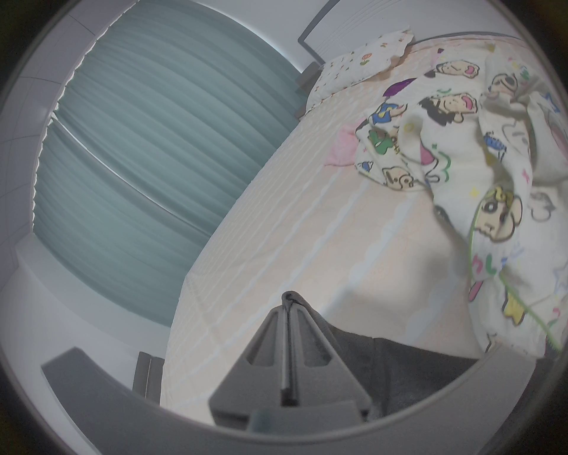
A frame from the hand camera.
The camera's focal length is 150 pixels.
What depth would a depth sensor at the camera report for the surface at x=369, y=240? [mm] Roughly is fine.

That's 158 millimetres.

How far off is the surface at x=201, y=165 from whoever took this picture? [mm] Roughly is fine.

1116 millimetres, roughly.

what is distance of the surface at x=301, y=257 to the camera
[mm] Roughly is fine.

229 millimetres, roughly.

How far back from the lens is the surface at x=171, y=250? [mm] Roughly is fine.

The depth is 1294 millimetres.

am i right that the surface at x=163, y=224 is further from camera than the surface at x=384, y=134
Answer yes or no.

Yes.

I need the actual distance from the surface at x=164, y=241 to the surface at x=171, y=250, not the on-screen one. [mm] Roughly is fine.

roughly 120 millimetres

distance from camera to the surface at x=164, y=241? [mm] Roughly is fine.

1237 millimetres from the camera.

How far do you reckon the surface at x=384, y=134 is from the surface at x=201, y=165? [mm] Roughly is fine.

They're about 1317 millimetres apart.

